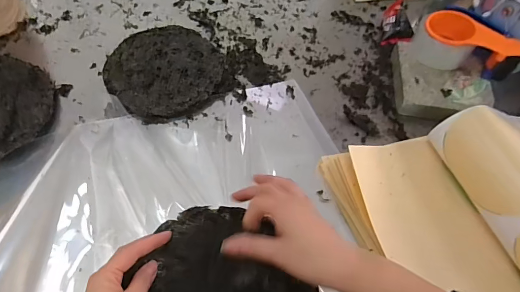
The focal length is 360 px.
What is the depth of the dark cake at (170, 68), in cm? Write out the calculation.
Opposite edges: (102, 74), (224, 74)
True size: about 21.1 cm
Size in the image = 224 - 102 = 122 px
Distance from the camera = focal length * true size / size in the image = 360 * 21.1 / 122 = 62.3 cm
